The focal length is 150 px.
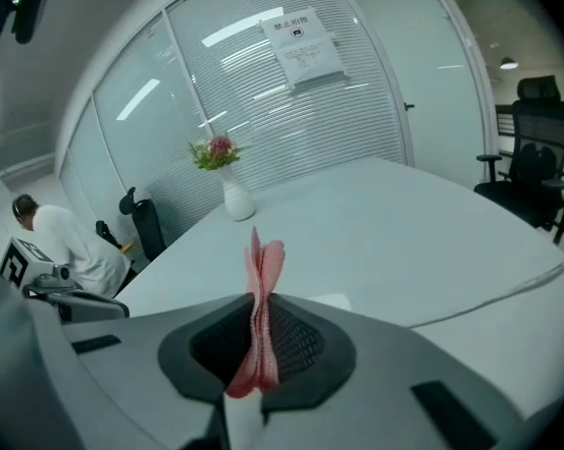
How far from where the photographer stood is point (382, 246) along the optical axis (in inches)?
8.81

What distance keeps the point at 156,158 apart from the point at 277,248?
1.348 meters

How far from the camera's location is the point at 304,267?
0.814 feet

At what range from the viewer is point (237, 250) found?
36.9 cm

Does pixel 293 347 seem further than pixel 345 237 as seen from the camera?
No

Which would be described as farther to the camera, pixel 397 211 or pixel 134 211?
pixel 134 211

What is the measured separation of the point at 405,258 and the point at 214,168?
21.42 inches

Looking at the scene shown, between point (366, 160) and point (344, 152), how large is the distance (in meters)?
0.146

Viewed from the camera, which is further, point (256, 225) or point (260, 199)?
point (260, 199)

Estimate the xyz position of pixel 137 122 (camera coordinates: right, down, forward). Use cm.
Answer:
(-112.5, -81.8, 76.1)

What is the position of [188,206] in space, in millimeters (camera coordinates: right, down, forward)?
(-728, -146, 1063)

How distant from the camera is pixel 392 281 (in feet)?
0.555

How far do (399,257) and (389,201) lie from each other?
7.37 inches

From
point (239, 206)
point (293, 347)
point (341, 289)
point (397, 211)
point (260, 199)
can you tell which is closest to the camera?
point (293, 347)

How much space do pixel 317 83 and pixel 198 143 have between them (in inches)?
29.11

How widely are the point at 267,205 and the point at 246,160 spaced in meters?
0.441

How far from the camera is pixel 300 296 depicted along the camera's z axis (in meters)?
0.200

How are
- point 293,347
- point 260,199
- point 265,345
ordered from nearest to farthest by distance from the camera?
1. point 293,347
2. point 265,345
3. point 260,199

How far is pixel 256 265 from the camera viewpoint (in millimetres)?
106

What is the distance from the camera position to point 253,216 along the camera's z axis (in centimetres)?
54.8

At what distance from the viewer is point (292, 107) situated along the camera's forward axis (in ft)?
2.393

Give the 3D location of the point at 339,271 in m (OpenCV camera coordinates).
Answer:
(0.084, 0.067, 0.217)

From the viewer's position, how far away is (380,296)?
159 millimetres
